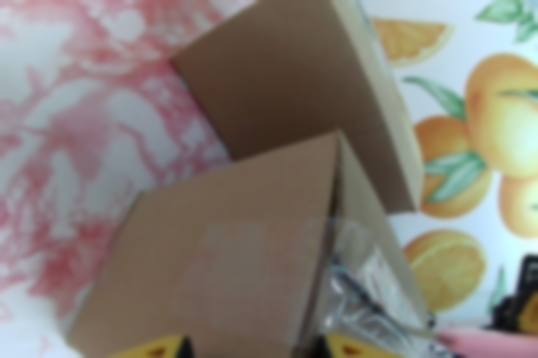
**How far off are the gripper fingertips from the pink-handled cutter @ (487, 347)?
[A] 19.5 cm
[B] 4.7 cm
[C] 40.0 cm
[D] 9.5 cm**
[D] 9.5 cm

